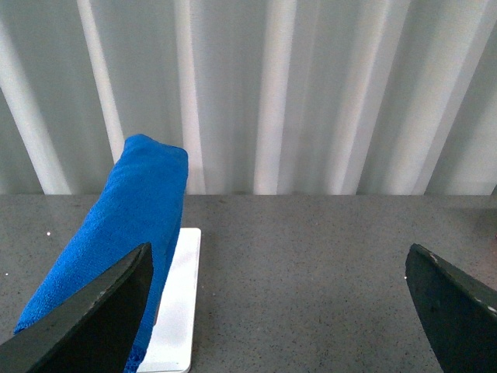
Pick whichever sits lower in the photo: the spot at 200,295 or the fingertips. the spot at 200,295
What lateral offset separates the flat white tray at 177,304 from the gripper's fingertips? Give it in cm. left by 10.4 cm
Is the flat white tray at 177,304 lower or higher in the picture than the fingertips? lower
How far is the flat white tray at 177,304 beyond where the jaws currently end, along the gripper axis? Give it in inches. approx. 8.1 in
